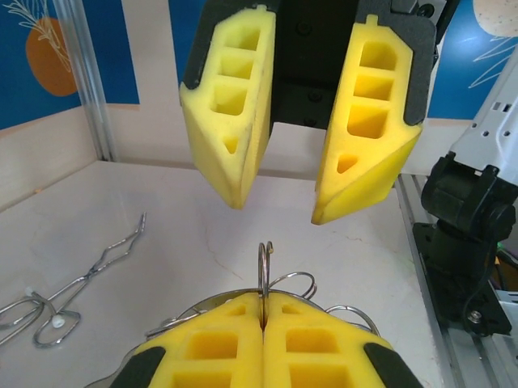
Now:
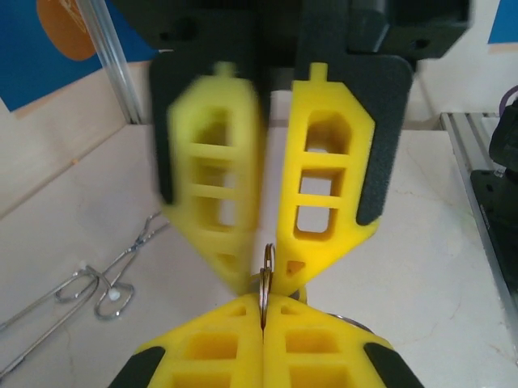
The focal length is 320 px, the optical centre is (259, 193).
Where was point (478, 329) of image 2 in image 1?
[412, 364]
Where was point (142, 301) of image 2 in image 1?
[87, 330]
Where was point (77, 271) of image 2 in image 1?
[21, 297]
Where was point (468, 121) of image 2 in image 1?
[413, 181]
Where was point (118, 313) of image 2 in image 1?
[59, 341]
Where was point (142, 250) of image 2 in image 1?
[95, 278]
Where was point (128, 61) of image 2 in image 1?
[107, 101]
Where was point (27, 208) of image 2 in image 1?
out of view
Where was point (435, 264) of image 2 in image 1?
[377, 304]
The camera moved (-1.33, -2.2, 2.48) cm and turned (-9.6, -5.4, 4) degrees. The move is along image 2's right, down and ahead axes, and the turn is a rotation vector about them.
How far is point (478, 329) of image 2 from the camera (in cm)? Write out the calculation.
In image 1: (412, 364)
Lens distortion: small
Without the rotation = (412, 364) rotated by (9.6, 5.4, -4) degrees = (448, 295)
Disparity in y = 295 - 329 = -34 px
Pixels from centre = 295 - 193 = 102 px
Depth = (focal length · move down - pixels from centre · move ahead) / disparity = (320 · (-2.2) - 102 · 2.48) / (-34) = (-704 - 252.96) / (-34) = -956.96 / (-34) = 28.1 cm
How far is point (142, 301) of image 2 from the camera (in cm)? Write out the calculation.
In image 1: (87, 330)
Lens distortion: small
Without the rotation = (87, 330) rotated by (9.6, 5.4, -4) degrees = (139, 275)
Disparity in y = 275 - 301 = -26 px
Pixels from centre = 275 - 193 = 82 px
Depth = (focal length · move down - pixels from centre · move ahead) / disparity = (320 · (-2.2) - 82 · 2.48) / (-26) = (-704 - 203.36) / (-26) = -907.36 / (-26) = 34.9 cm
